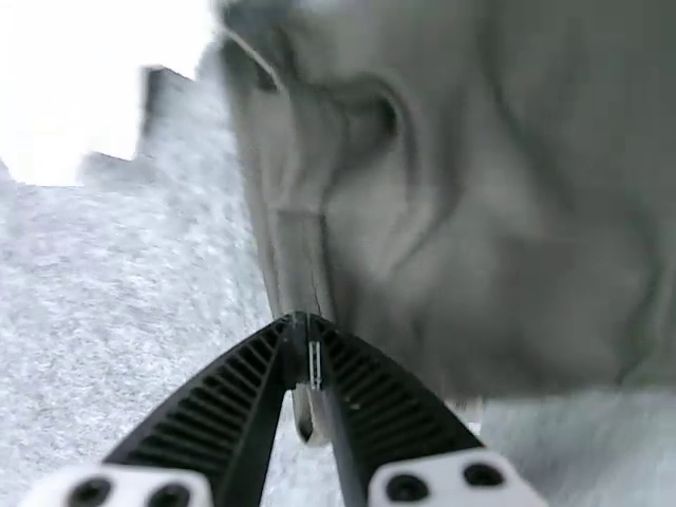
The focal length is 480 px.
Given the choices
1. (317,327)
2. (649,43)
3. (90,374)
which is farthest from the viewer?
(90,374)

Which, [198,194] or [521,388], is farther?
[521,388]

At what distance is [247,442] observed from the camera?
0.09 m

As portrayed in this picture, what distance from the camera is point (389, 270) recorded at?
7.10 inches

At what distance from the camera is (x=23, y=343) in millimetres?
209

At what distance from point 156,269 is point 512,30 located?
15.2 cm

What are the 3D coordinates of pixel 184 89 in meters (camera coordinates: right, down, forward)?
(-0.047, -0.052, 0.159)

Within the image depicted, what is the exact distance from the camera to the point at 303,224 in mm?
168

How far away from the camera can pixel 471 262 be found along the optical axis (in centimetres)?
18.0

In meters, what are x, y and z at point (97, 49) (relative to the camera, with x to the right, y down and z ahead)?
(-0.068, -0.059, 0.143)

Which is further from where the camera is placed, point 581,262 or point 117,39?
point 581,262

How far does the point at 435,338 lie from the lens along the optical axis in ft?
0.64

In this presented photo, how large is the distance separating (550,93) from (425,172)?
4.7cm

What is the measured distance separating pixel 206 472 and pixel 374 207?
0.11 metres

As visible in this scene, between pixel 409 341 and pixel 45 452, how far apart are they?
19.1 cm

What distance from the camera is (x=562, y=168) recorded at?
16.7cm

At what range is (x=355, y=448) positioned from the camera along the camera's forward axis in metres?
0.08

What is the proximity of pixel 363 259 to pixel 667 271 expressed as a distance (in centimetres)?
11.7

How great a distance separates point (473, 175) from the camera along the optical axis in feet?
0.55

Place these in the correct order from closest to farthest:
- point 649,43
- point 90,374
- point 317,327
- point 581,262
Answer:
point 317,327 < point 649,43 < point 581,262 < point 90,374

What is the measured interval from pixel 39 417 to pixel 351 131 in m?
0.20

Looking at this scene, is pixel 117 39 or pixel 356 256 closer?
pixel 117 39

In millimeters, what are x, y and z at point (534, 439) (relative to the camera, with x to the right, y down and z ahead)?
(103, 94, 237)
